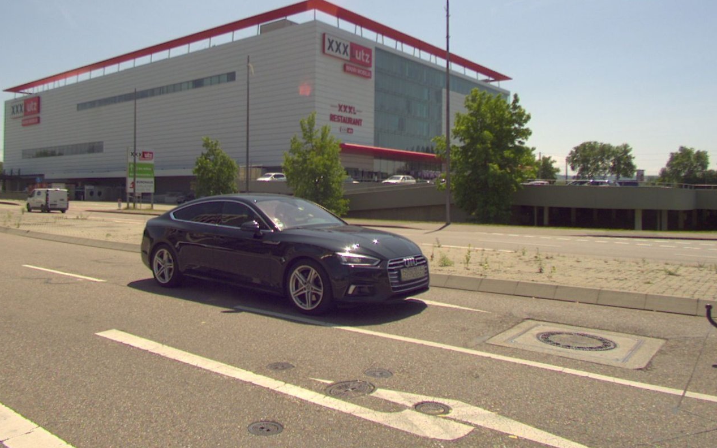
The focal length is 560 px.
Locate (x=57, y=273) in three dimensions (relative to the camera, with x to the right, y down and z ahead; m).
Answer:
(-5.35, 0.88, 9.53)

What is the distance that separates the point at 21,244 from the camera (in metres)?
15.3

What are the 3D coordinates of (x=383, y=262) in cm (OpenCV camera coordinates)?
(27, 41, 651)

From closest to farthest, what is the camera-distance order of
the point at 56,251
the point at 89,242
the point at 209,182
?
1. the point at 56,251
2. the point at 89,242
3. the point at 209,182

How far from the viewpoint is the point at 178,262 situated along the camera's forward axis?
8.13 meters

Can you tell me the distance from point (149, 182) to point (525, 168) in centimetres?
3574

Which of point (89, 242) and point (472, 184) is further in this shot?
point (472, 184)

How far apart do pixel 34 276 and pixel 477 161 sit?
27.4 meters

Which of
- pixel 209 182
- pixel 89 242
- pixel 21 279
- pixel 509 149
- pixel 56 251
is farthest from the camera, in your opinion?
pixel 209 182

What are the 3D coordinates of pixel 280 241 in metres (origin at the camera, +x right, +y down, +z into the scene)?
(-0.92, 0.20, 6.68)

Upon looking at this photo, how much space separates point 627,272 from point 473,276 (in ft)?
9.26

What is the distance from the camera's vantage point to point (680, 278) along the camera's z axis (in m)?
8.98

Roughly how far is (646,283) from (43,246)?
556 inches

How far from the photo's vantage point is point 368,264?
6.35 metres

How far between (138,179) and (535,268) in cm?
4885

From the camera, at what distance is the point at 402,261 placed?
6.61 m

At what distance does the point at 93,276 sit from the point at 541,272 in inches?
292

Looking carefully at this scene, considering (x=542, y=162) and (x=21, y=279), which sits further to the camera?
(x=542, y=162)

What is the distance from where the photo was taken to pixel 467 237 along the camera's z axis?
23.6 m

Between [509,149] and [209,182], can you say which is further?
[209,182]

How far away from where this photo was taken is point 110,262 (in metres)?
11.5

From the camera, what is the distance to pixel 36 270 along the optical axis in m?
9.88

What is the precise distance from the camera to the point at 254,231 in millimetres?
7009
